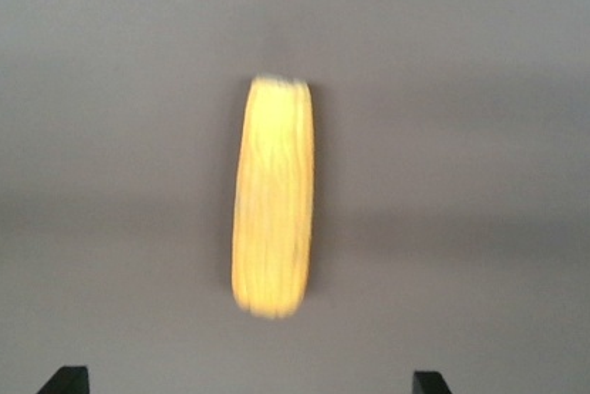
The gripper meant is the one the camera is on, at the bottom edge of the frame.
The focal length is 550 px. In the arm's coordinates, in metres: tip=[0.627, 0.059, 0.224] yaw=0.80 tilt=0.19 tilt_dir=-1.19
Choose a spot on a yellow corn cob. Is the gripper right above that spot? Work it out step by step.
Yellow corn cob: pixel (275, 188)
Where the gripper would land: (294, 197)
Offset right in the image ≈ -0.012 m
Offset up in the image ≈ 0.007 m
Image right, in the arm's axes = (cos(yaw), sin(yaw)) = (cos(0.80), sin(0.80)) = (0.697, 0.717)
Image up, in the arm's axes = (-sin(yaw), cos(yaw)) = (-0.717, 0.697)
Move = offset right × image right + offset up × image up = -0.012 × (0.697, 0.717) + 0.007 × (-0.717, 0.697) = (-0.013, -0.004) m
Goal = tip + move = (0.627, 0.059) + (-0.013, -0.004) = (0.614, 0.055) m
Distance to move = √((-0.013)² + (-0.004)²) = 0.014 m
Lined up (within 0.02 m)? 0.014 < 0.02, so yes
